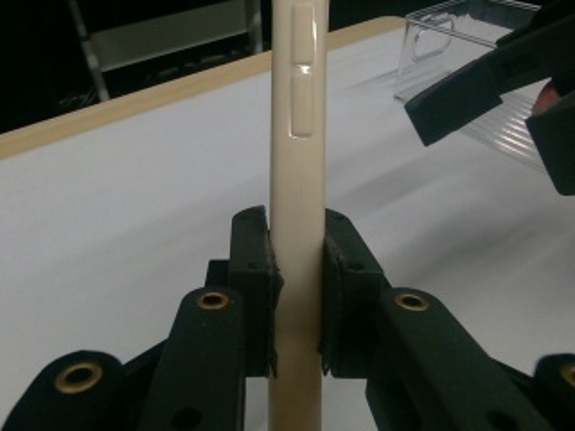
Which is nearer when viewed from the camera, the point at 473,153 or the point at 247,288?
the point at 247,288

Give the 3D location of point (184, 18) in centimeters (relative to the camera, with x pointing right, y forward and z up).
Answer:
(-44.2, 162.6, 84.0)

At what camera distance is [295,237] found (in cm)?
8.9

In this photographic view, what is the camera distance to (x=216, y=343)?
61 mm

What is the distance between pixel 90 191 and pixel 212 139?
0.362 feet

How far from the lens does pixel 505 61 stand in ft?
0.554

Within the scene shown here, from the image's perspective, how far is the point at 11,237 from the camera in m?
0.251

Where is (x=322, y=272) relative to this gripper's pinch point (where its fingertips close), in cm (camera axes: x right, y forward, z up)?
(0.8, -2.5, -0.5)

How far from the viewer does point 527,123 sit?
0.319 feet

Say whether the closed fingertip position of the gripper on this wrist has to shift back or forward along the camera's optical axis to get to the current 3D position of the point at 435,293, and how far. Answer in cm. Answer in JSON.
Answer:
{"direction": "forward", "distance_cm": 10.7}

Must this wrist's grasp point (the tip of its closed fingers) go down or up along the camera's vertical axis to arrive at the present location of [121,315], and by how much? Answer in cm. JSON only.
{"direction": "down", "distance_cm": 4.8}

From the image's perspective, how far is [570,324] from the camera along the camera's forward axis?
0.209 meters

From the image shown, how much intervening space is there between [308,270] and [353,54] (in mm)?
430

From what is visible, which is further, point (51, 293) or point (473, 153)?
point (473, 153)

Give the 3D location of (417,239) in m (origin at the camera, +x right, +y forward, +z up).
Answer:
(0.080, 0.251, -0.015)

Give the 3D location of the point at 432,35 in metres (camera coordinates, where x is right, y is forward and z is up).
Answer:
(0.121, 0.338, 0.152)

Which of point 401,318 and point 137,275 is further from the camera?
point 137,275

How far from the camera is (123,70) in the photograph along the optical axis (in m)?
1.564

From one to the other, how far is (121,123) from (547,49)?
329mm

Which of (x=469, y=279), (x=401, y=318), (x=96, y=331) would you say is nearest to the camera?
(x=401, y=318)

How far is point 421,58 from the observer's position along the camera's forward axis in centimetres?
35.7

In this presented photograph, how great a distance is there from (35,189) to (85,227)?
0.071 m

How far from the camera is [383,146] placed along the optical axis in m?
0.326

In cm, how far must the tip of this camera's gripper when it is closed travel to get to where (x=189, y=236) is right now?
15.4

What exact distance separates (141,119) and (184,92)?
63mm

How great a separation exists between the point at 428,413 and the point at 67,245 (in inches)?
10.04

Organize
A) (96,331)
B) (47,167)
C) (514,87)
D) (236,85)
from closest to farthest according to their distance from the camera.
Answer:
(514,87)
(96,331)
(47,167)
(236,85)
